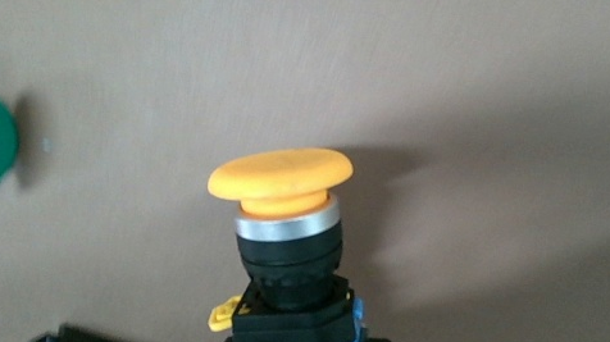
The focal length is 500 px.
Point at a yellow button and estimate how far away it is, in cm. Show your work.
Pixel: (281, 183)
Edge pixels: (210, 193), (350, 175)
Size in the image = √((350 - 210)² + (193 - 175)²) = 141 px
Actual size ≈ 3.8 cm
Distance from the camera = focal length · actual size / size in the image = 500 · 3.8 / 141 = 13.5 cm
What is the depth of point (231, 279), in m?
0.188
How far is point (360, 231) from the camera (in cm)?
17.7
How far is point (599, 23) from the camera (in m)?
0.154
